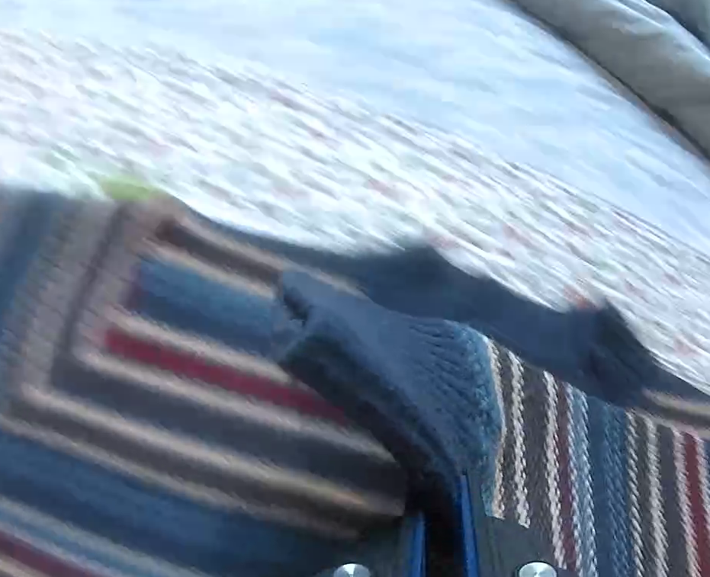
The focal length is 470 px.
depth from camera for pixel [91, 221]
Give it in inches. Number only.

8.9

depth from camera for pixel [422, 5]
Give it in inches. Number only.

21.5

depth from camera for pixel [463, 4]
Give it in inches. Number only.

23.0

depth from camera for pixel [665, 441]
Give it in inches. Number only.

8.4

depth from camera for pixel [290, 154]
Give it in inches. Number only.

12.4

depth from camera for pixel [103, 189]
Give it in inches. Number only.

10.1

